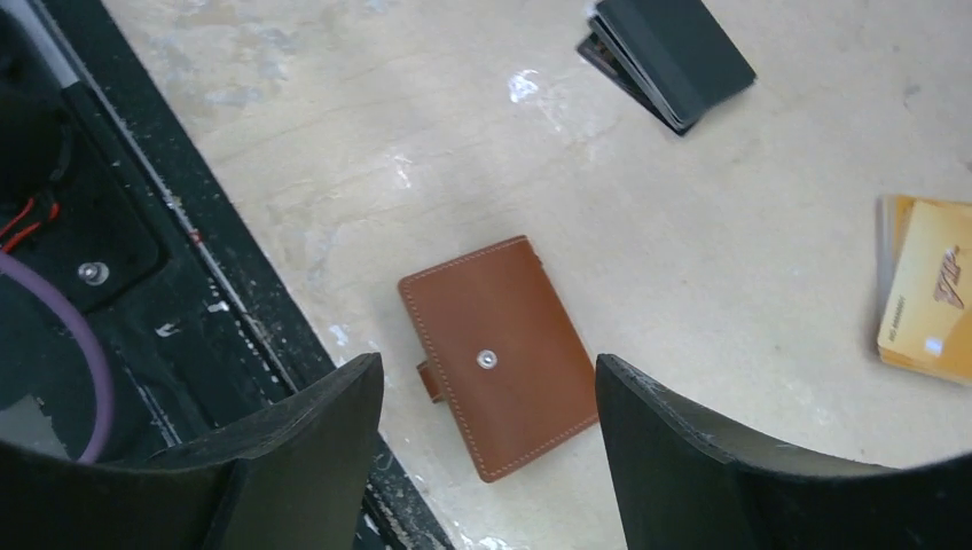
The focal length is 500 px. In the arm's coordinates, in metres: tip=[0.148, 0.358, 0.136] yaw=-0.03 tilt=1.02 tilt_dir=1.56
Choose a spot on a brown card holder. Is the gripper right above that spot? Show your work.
Brown card holder: pixel (508, 367)
Spot straight below the gripper: (497, 376)
Gap right in the picture: about 0.006 m
Gap up in the picture: about 0.005 m
Picture right, in the arm's axes = (cos(yaw), sin(yaw)) = (cos(-0.03), sin(-0.03)) = (1.000, -0.030)
Picture up, in the arm's axes = (-sin(yaw), cos(yaw)) = (0.030, 1.000)
Move = gap right * picture right + gap up * picture up = 0.006 * (1.000, -0.030) + 0.005 * (0.030, 1.000) = (0.006, 0.005) m
Target = tip + move = (0.148, 0.358) + (0.006, 0.005) = (0.154, 0.363) m
Distance to move = sqrt(0.006^2 + 0.005^2) = 0.008 m
Lined up (within 0.02 m)? 0.008 < 0.02, so yes
